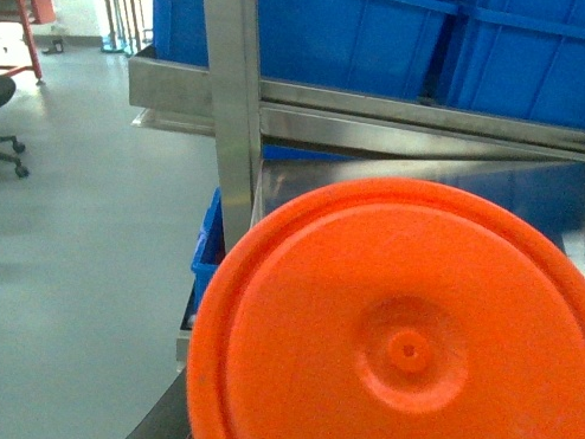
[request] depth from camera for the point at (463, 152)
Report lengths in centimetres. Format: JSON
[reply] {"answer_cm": 72.3}
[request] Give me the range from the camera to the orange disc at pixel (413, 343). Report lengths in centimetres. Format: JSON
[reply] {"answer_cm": 6.5}
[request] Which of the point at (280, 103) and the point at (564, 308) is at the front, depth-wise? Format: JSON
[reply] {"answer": "point at (564, 308)"}
